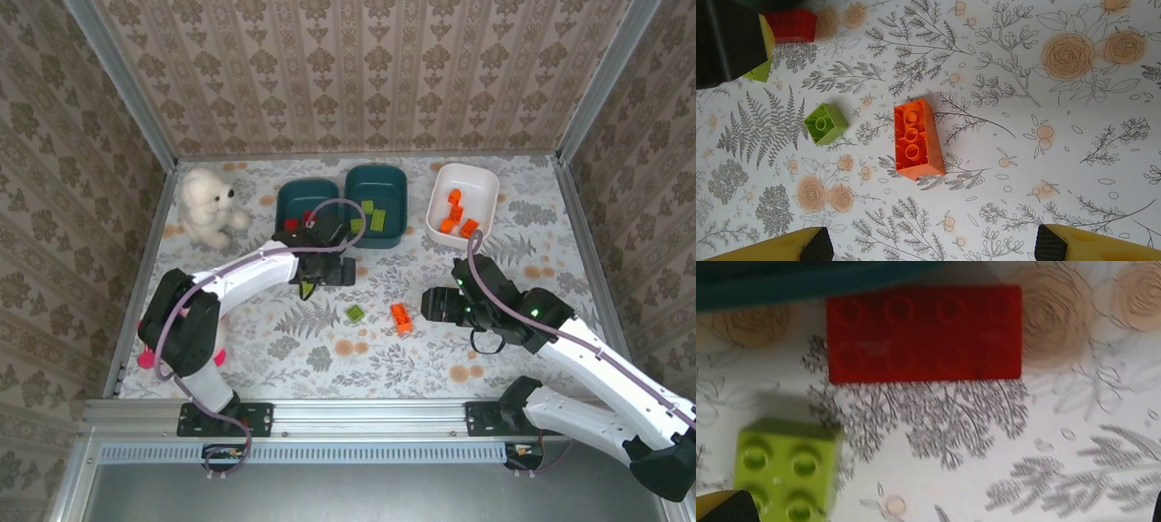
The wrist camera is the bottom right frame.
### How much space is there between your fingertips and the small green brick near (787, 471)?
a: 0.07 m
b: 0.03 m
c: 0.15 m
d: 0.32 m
a

